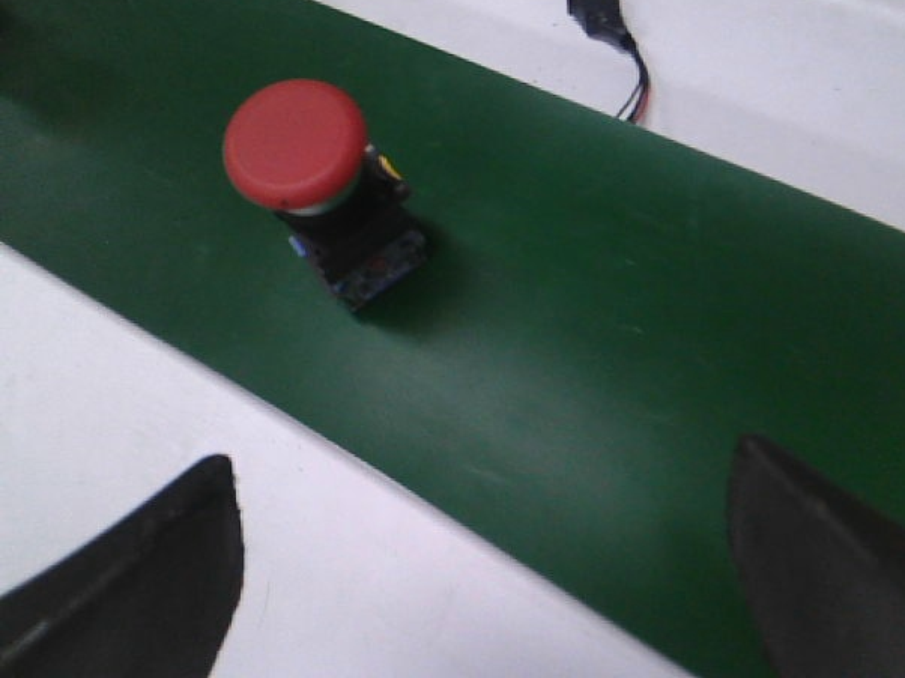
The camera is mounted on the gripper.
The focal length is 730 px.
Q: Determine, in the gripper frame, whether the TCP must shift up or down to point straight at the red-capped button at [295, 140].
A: The gripper should go up.
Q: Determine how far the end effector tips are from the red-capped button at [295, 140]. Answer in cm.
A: My estimate: 10.8 centimeters.
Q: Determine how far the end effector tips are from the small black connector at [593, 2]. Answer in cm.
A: My estimate: 30.1 centimeters.
